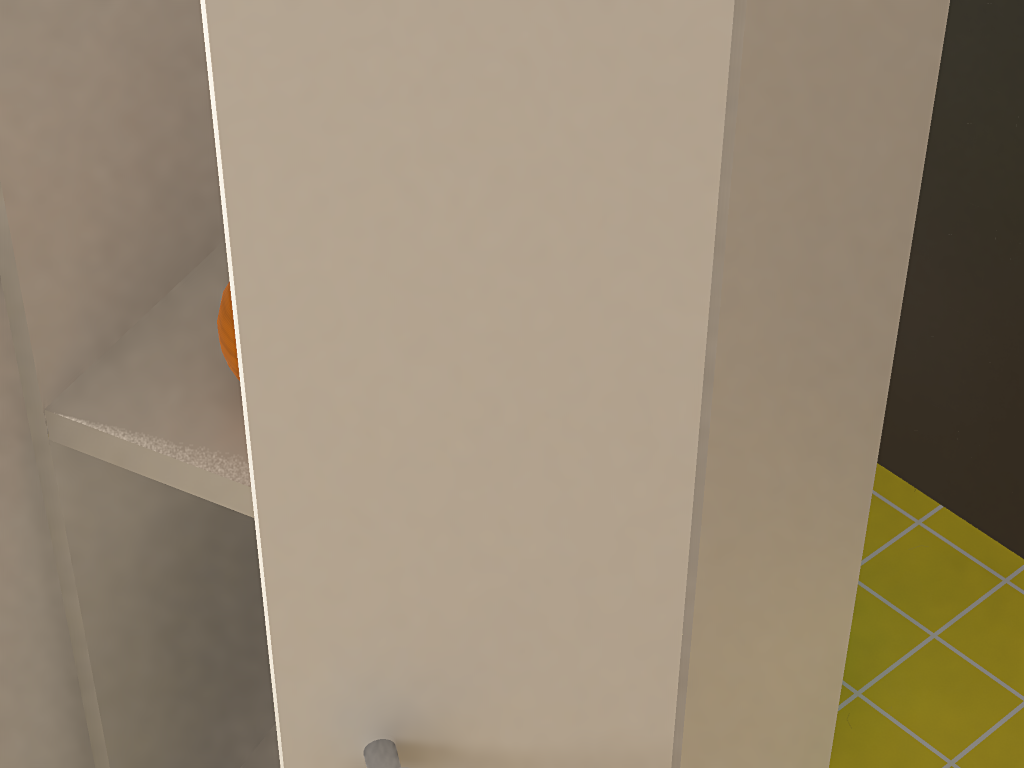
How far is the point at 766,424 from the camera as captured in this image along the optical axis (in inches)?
25.31

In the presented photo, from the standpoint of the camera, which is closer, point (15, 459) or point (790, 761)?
point (15, 459)

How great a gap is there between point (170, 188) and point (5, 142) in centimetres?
10.5

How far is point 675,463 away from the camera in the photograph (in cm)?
57.6

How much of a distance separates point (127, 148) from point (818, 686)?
360mm

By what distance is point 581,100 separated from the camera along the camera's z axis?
19.37 inches

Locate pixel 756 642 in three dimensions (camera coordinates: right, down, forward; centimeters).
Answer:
(8.6, 9.1, 72.6)

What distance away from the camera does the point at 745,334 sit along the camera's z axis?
0.588 m

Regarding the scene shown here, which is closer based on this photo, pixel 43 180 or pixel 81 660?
pixel 43 180

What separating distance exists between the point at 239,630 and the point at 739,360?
1.319ft

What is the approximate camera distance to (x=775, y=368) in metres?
0.632

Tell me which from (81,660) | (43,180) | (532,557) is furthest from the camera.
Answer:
(81,660)

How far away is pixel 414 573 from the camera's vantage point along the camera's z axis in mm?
579

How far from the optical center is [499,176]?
0.500 metres

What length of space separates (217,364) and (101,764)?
206 mm

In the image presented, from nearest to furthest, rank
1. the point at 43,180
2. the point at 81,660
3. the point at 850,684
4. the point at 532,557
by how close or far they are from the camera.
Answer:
the point at 532,557
the point at 43,180
the point at 81,660
the point at 850,684

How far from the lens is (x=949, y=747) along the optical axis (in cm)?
100.2

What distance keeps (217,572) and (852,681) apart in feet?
1.103

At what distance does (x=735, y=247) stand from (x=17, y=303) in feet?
0.893

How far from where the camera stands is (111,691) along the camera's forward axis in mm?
838

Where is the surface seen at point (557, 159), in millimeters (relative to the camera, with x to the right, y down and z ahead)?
(11, -54, 501)

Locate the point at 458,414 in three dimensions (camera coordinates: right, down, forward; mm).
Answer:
(-14, 8, 546)

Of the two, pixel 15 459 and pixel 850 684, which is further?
pixel 850 684
